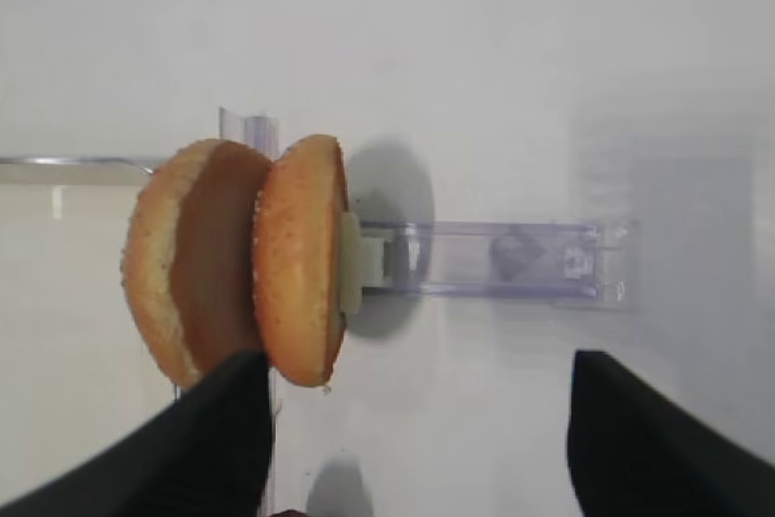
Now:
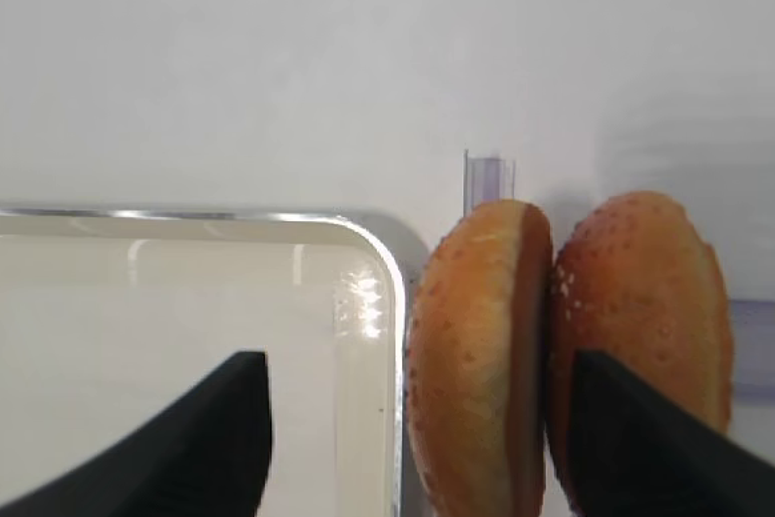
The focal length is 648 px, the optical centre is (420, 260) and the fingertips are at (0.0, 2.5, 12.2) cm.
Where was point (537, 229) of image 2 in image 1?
[242, 161]
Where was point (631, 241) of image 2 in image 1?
[287, 165]
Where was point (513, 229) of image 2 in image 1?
[203, 156]
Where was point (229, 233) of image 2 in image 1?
[31, 176]
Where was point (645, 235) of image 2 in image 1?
[296, 160]
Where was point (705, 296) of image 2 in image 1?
[321, 197]
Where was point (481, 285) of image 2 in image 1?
[166, 189]
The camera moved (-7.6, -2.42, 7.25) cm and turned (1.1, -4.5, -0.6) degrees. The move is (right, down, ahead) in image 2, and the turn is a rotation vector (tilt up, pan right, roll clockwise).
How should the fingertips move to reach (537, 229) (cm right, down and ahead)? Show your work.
Same point in image 1: (242, 161)
Lens distortion: small
Without the rotation = (242, 161) rotated by (-1.1, 4.5, 0.6) degrees = (297, 174)
Shift in x = 297 - 537 = -240 px
Pixels from centre = 297 - 420 = -123 px
Depth = (focal length * move right - pixels from centre * move ahead) / shift = (648 * (-7.6) - (-123) * 7.25) / (-240) = (-4924.8 - (-891.75)) / (-240) = -4033.05 / (-240) = 16.8 cm
Right of the camera = (x - centre x) * depth / focal length = (537 - 420) * 16.8 / 648 = 3.0 cm
Down from the camera = (y - centre y) * depth / focal length = (229 - 260) * 16.8 / 648 = -0.8 cm
From the fingertips = (right, down, depth) - fingertips = (3.0, -0.8, 16.8) - (0.0, 2.5, 12.2) = (3.0, -3.3, 4.6) cm
Between the fingers? no
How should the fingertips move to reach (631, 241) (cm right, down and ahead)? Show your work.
Same point in image 1: (287, 165)
Lens distortion: small
Without the rotation = (287, 165) rotated by (-1.1, 4.5, 0.6) degrees = (340, 178)
Shift in x = 340 - 631 = -291 px
Pixels from centre = 340 - 420 = -80 px
Depth = (focal length * move right - pixels from centre * move ahead) / shift = (648 * (-7.6) - (-80) * 7.25) / (-291) = (-4924.8 - (-580)) / (-291) = -4344.8 / (-291) = 14.9 cm
Right of the camera = (x - centre x) * depth / focal length = (631 - 420) * 14.9 / 648 = 4.9 cm
Down from the camera = (y - centre y) * depth / focal length = (241 - 260) * 14.9 / 648 = -0.4 cm
From the fingertips = (right, down, depth) - fingertips = (4.9, -0.4, 14.9) - (0.0, 2.5, 12.2) = (4.9, -2.9, 2.7) cm
Between the fingers? no
